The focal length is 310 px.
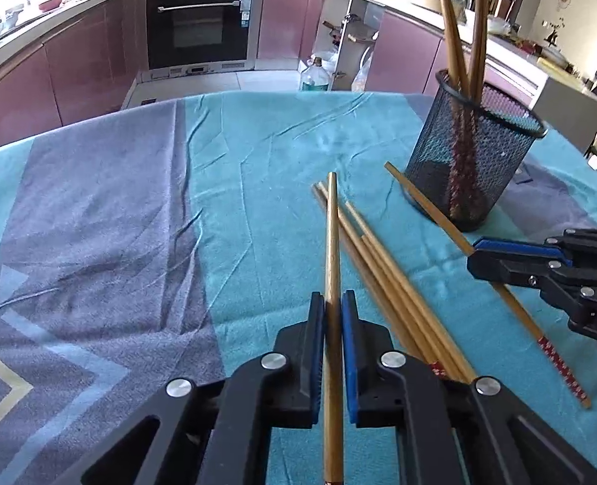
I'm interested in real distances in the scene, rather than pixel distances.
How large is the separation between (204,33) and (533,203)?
2.19 metres

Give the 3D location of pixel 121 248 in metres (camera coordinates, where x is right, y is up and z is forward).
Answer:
(-0.105, -0.005, 0.161)

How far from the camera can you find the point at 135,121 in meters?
0.23

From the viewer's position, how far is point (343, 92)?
0.31 m

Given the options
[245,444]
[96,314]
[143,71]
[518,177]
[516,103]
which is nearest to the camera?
[245,444]

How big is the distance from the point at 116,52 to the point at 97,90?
1.428 ft

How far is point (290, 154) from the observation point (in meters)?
0.23

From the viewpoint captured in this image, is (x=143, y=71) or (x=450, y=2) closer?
(x=450, y=2)

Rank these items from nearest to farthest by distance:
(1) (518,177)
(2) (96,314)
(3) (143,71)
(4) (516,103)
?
1. (2) (96,314)
2. (4) (516,103)
3. (1) (518,177)
4. (3) (143,71)

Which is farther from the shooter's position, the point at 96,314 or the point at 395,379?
the point at 96,314

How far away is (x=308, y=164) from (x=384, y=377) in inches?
7.19

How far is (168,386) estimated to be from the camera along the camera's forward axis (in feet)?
0.22

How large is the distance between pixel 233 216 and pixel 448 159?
141mm

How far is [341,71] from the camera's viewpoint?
1539 millimetres

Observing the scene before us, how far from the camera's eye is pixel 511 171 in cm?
16.3

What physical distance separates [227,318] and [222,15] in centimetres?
218.3

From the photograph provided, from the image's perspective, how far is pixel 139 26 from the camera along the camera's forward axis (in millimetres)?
1454

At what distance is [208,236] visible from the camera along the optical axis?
17.5 centimetres

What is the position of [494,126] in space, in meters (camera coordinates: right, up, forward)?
(0.109, 0.064, 0.137)

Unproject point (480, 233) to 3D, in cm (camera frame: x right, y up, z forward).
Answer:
(13.7, 0.6, 20.4)

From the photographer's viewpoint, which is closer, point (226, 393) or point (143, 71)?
point (226, 393)

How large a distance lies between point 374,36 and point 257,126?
1.40 m

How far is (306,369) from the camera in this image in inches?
3.05
